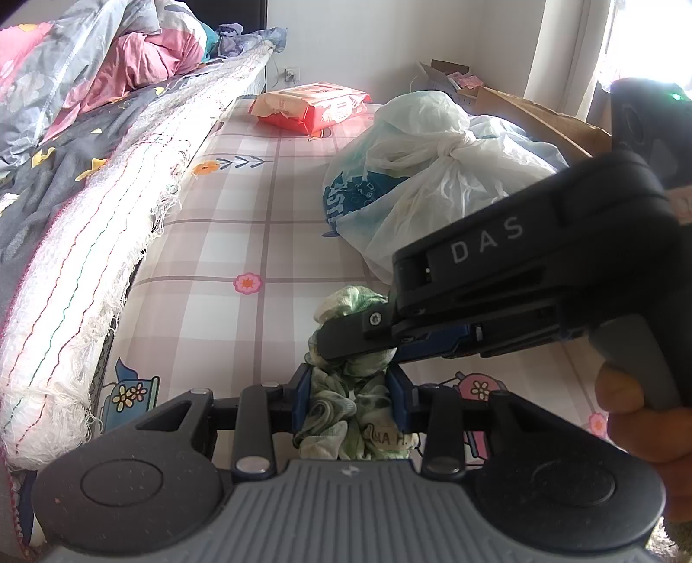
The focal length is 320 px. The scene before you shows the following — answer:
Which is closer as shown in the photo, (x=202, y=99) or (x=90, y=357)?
(x=90, y=357)

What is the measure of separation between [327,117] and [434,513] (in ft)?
1.66

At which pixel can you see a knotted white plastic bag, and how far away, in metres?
(433,173), 0.228 metres

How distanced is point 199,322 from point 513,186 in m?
0.24

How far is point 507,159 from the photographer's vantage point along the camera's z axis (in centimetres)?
20.7

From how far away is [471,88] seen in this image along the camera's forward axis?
1433 millimetres

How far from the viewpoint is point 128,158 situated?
22.7cm

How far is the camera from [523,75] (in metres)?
1.21

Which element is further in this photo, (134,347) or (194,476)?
(134,347)

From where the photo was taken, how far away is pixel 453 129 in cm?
23.0

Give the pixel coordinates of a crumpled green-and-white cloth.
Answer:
(353,392)

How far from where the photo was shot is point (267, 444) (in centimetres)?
6.8

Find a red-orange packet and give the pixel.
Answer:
[312,104]

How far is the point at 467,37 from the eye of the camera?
144.9cm

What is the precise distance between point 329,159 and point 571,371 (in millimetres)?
354

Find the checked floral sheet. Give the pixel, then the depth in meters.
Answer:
[242, 243], 0.256 meters

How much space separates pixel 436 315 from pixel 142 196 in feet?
0.81

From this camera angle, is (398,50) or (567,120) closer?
(567,120)

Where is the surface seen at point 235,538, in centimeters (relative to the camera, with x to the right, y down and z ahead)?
(-1.9, 4.0, 3.9)

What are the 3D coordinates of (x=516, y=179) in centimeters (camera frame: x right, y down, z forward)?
(12.6, -8.7, 20.8)

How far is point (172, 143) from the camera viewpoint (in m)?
0.27
